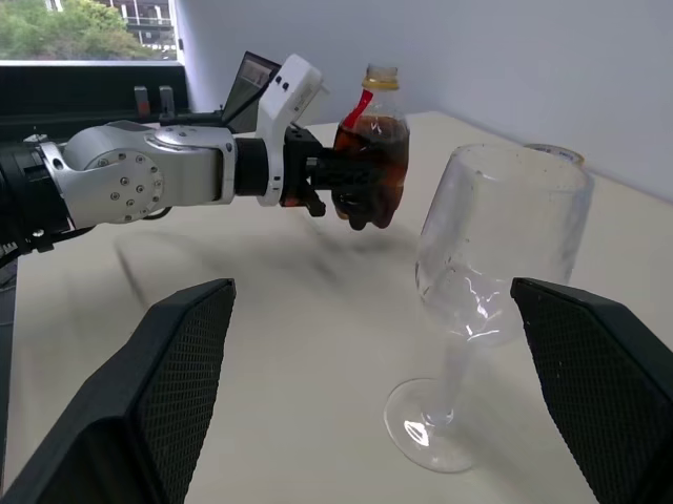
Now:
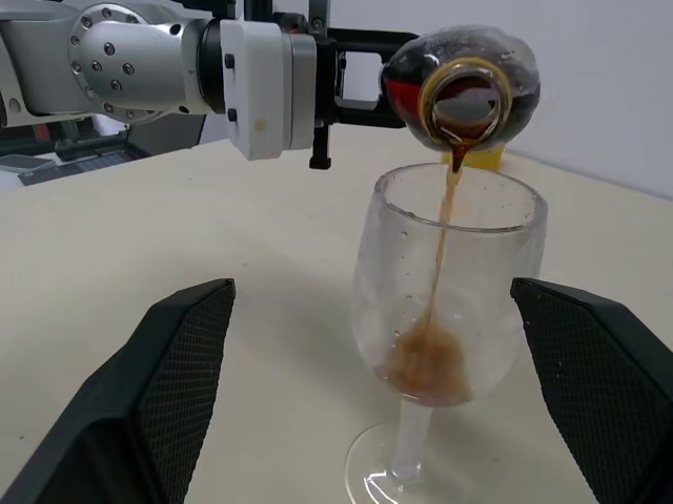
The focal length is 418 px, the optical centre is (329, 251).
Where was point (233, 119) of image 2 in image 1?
moved
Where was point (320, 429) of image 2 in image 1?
[366, 373]
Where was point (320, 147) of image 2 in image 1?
moved
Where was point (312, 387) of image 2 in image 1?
[363, 340]
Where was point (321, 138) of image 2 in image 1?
moved
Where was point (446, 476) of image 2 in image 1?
[474, 428]
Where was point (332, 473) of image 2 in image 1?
[373, 408]
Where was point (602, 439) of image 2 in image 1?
on the gripper
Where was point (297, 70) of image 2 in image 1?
moved
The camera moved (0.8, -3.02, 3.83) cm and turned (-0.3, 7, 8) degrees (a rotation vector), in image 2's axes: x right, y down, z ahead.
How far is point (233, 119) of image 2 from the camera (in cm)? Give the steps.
Same point in image 1: it moved, so can't triangulate
Estimated depth ≈ 19.4 cm
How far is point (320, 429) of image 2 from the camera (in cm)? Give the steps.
Same point in image 1: (366, 373)
Lens distortion: small
With the camera's turn undone = (366, 373) rotated by (0.3, -7, -8) degrees = (331, 367)
Parallax in y = 367 − 429 = -62 px
Pixels from centre = 367 − 251 = 116 px
Depth = (focal length × move down − pixels from centre × move ahead) / parallax = (418 × (-3.02) − 116 × 3.83) / (-62) = (-1262.36 − 444.28) / (-62) = -1706.64 / (-62) = 27.5 cm
